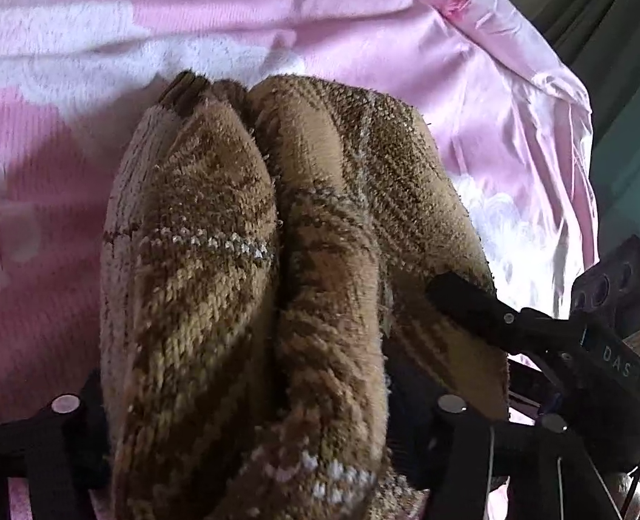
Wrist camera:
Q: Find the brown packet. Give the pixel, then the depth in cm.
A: No brown packet in view, so I can't say.
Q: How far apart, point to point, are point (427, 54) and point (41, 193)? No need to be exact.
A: 39 centimeters
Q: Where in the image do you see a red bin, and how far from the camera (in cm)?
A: I can't see the red bin here.
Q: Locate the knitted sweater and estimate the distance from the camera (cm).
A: (213, 284), 8 centimeters
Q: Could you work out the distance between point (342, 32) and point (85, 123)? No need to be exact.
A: 23 centimeters
